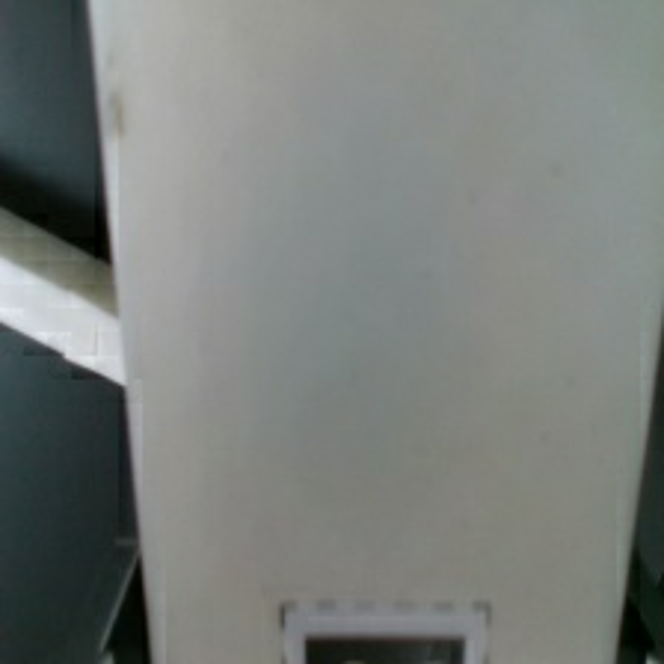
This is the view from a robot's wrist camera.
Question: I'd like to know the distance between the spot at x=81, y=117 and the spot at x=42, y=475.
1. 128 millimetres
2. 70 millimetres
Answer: 1. 128 millimetres

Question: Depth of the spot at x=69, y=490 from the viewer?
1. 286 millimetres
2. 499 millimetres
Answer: 1. 286 millimetres

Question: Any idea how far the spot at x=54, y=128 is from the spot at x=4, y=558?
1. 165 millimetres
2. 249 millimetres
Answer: 1. 165 millimetres

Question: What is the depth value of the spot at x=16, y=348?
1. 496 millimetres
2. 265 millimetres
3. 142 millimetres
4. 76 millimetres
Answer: 2. 265 millimetres

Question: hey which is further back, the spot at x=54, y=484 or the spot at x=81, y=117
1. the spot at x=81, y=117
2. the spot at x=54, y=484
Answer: 2. the spot at x=54, y=484

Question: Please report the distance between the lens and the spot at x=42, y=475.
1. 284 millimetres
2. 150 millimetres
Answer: 1. 284 millimetres

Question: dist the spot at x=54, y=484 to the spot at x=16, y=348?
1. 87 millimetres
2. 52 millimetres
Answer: 2. 52 millimetres

